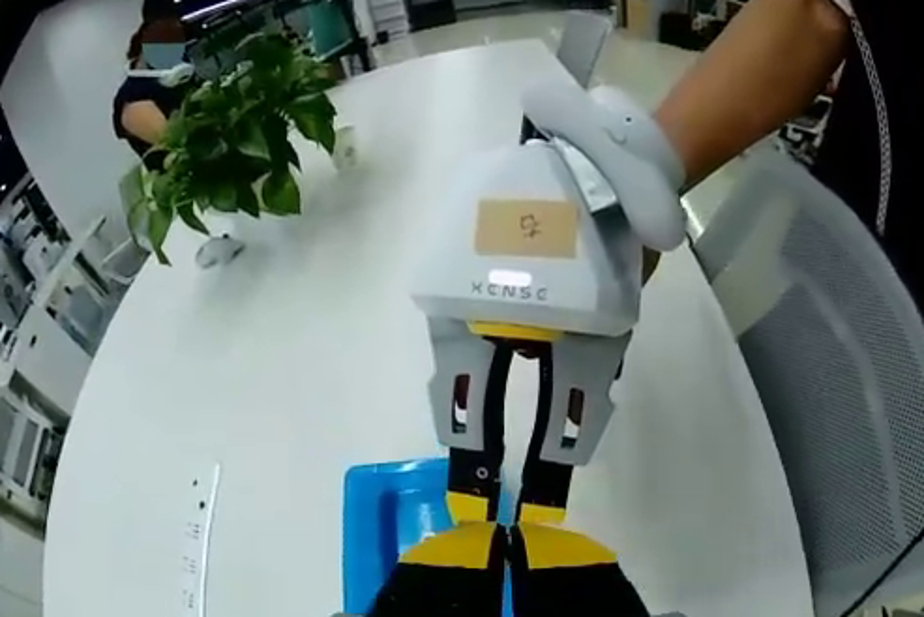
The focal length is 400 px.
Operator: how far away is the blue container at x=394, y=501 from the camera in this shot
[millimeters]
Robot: It's roughly 311 millimeters from the lens.
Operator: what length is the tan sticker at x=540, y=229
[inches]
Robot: Around 1.0 inches long.
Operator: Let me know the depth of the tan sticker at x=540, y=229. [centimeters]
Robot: The depth is 9.6 centimeters.
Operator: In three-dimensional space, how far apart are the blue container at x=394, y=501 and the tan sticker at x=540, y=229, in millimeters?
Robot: approx 288 millimeters
